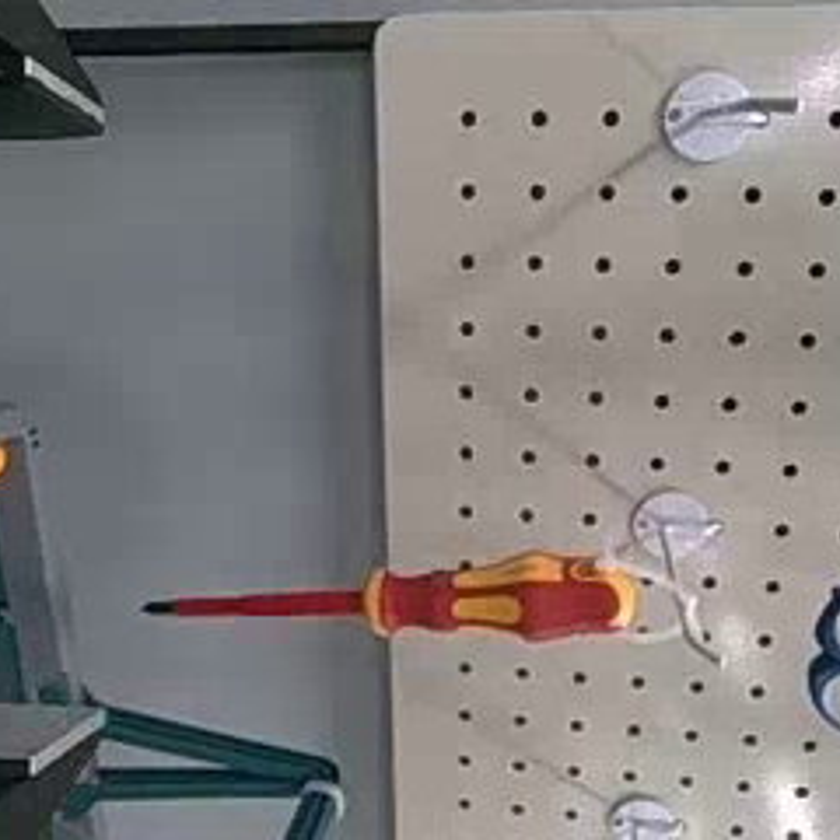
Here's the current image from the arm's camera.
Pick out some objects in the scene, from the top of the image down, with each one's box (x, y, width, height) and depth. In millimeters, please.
- metal pegboard hook: [662, 70, 140, 94]; 289 mm
- metal pegboard hook: [598, 490, 126, 175]; 346 mm
- red yellow screwdriver: [144, 553, 496, 87]; 271 mm

